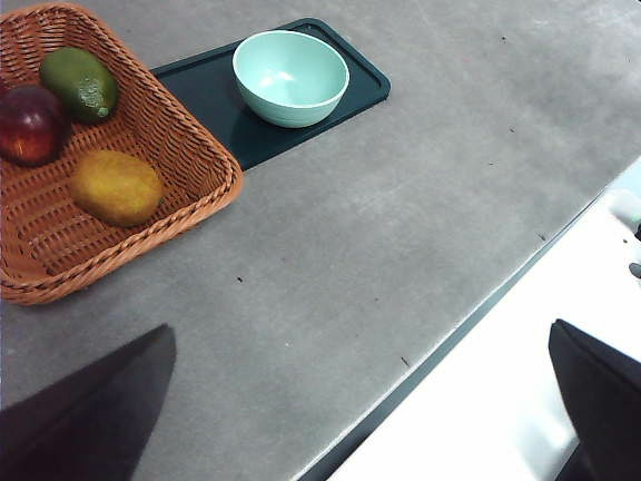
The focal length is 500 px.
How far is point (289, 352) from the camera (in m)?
0.413
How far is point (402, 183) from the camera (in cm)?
54.7
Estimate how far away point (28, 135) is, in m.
0.413
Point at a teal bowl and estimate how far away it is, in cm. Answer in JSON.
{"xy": [293, 79], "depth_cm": 58.7}
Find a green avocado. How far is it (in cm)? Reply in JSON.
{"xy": [72, 74], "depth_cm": 44.9}
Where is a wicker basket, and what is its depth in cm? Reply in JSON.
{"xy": [56, 247], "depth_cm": 41.1}
